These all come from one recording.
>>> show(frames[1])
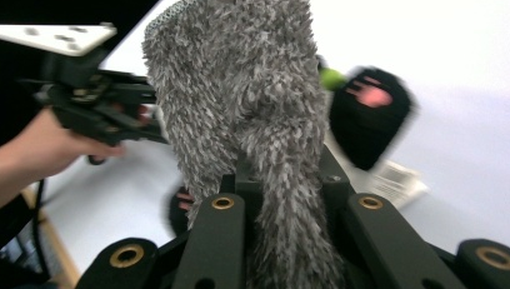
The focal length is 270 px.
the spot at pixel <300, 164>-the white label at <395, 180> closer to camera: the spot at pixel <300, 164>
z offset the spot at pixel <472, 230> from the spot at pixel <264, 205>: 116 mm
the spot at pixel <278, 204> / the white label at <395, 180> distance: 190 mm
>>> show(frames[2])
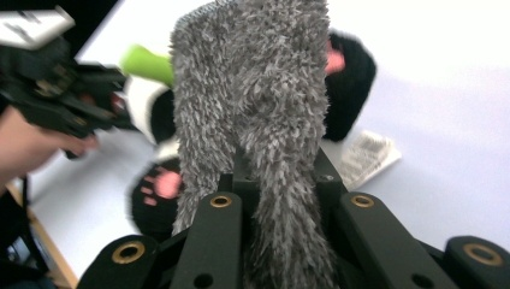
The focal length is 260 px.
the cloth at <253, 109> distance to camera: 89 mm
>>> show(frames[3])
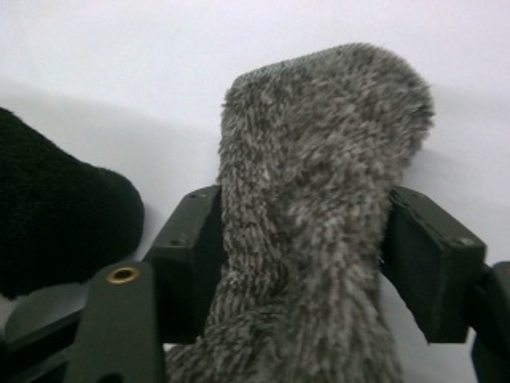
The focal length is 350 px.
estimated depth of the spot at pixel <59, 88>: 249 mm
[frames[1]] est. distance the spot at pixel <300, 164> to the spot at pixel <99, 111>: 264 mm
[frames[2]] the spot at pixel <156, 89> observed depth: 196 mm
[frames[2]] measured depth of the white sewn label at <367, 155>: 217 mm
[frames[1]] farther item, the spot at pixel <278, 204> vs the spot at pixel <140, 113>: the spot at pixel <140, 113>
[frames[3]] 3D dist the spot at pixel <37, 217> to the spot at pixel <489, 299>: 138 mm
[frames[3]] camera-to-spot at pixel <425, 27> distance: 180 mm
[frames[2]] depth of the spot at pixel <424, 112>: 214 mm
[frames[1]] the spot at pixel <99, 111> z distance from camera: 277 mm
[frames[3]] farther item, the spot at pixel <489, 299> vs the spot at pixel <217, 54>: the spot at pixel <217, 54>
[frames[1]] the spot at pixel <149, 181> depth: 345 mm
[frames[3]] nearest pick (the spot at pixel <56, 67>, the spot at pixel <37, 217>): the spot at pixel <37, 217>
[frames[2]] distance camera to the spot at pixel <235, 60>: 98 mm
